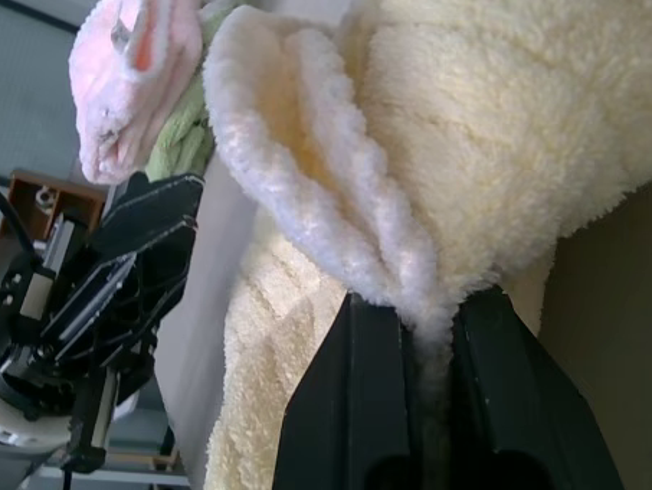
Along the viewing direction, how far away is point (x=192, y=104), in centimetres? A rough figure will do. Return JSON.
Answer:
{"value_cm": 41}
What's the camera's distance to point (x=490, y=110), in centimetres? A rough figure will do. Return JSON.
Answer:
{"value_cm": 7}
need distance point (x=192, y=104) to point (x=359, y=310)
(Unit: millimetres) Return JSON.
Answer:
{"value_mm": 371}
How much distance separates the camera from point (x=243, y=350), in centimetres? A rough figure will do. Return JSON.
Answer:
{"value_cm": 11}
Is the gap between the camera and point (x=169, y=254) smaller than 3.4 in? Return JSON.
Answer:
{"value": false}
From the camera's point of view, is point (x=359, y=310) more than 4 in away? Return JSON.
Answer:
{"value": false}
